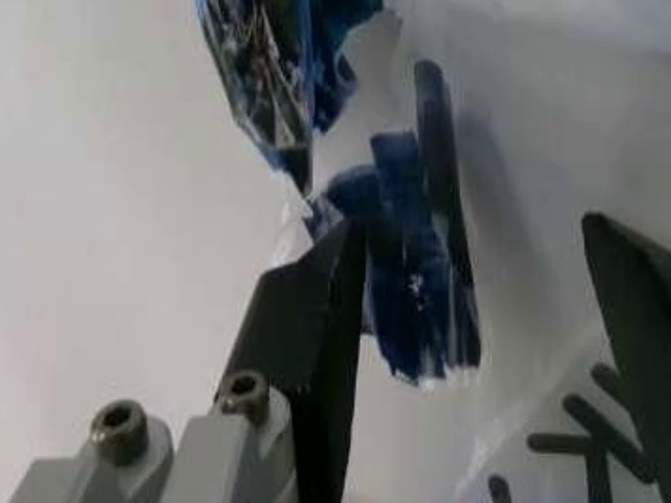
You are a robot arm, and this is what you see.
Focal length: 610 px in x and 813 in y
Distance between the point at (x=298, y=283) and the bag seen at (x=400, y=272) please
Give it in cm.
3.5 cm
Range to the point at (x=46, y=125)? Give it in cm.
32.4 cm
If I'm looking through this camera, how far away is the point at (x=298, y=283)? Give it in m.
0.116 m
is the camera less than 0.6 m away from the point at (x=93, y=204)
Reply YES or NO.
YES
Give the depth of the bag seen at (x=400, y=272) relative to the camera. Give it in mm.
144 mm
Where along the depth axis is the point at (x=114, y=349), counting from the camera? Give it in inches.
13.3 in
